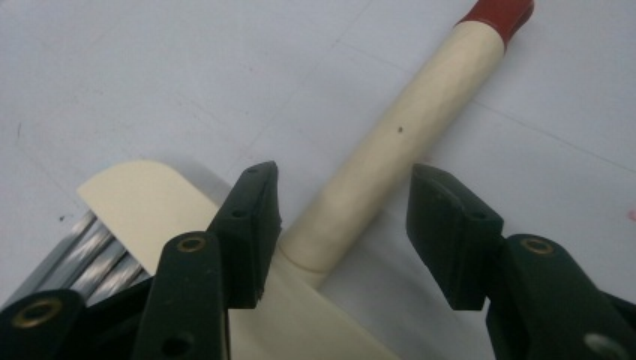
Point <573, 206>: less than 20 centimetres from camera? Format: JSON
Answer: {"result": true}
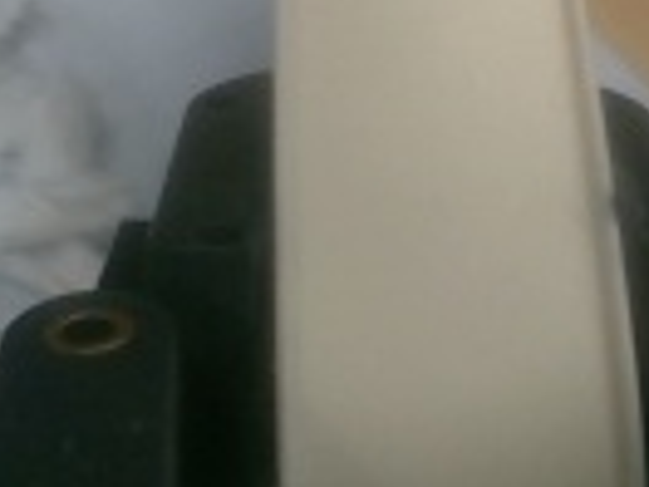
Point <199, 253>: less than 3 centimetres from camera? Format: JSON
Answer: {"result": false}
